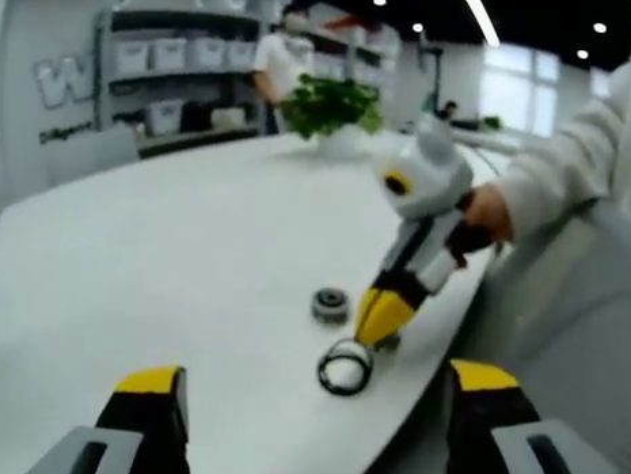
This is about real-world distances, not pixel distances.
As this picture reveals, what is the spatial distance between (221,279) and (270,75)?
1.807 meters

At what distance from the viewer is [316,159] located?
977 mm

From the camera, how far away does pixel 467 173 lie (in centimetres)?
22.3

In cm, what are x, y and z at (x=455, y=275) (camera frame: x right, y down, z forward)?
(20.0, 5.4, 37.6)

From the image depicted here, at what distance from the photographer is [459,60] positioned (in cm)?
397.9

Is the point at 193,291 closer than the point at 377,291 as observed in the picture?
No

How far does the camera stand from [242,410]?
0.195 meters

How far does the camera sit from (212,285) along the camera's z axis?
0.340 m

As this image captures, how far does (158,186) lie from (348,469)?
30.09 inches

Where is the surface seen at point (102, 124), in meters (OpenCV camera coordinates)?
(-1.584, -0.839, 1.598)

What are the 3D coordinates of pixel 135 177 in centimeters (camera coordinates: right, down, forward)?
(-58.6, -19.4, 79.3)

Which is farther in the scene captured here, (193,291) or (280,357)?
(193,291)

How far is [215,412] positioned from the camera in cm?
19.1

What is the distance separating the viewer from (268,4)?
206.3cm

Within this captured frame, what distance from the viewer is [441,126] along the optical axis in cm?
21.5

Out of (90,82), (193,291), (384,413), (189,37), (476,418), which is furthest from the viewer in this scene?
(189,37)

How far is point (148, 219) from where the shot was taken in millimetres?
505

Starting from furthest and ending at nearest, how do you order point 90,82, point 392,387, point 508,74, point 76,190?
1. point 508,74
2. point 90,82
3. point 76,190
4. point 392,387

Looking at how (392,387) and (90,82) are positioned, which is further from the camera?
(90,82)

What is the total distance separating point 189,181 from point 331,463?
2.445 feet

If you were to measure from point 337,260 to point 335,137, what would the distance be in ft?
2.154

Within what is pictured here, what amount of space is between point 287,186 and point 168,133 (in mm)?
1932

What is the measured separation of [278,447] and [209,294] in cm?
20.3
